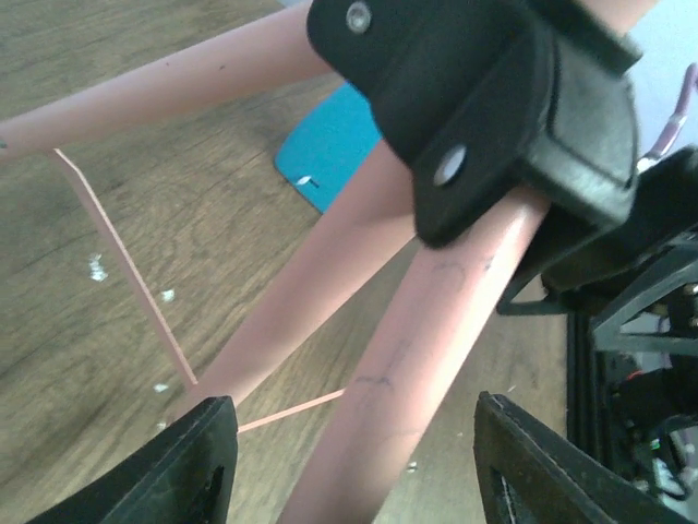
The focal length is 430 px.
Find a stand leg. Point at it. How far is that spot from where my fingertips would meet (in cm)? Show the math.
Where the fingertips would meet: pixel (356, 421), depth ≈ 9.5 cm
Stand leg: pixel (444, 300), depth ≈ 5.7 cm
Forward = object depth - fingertip depth = 5.7 - 9.5 = -3.8 cm
Right of the fingertips ≈ 1.1 cm
Down from the fingertips ≈ -3.0 cm
Total distance = sqrt(forward^2 + right^2 + down^2) = sqrt((-3.8)^2 + 1.1^2 + (-3.0)^2) = 5.0 cm
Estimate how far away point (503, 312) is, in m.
0.343
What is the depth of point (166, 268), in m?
0.300
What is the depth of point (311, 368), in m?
0.317
